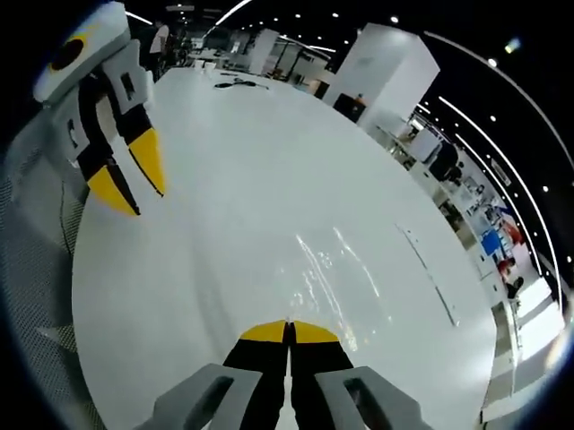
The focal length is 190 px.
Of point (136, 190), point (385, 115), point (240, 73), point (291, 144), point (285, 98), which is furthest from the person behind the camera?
point (385, 115)

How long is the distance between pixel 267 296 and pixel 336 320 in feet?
0.274

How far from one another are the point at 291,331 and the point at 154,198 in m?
0.215

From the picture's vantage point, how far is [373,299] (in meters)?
0.228

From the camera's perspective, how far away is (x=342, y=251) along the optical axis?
0.854ft

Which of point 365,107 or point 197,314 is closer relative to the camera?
point 197,314

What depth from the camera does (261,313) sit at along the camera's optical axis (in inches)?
6.53

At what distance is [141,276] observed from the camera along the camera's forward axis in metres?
0.135

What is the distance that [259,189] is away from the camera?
272 millimetres

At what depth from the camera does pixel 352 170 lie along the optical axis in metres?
0.469

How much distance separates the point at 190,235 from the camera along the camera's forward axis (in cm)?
18.4

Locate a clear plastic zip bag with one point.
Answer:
(336, 279)

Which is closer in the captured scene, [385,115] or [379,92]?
[379,92]

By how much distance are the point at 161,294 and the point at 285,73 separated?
645.8cm

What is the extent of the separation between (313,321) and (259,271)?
77mm

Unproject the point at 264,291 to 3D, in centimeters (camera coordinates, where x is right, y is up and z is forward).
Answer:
(-2.4, -6.2, 18.1)

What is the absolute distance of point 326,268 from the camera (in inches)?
9.09

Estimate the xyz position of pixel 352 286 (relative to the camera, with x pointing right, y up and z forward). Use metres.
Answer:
(0.085, -0.074, 0.229)
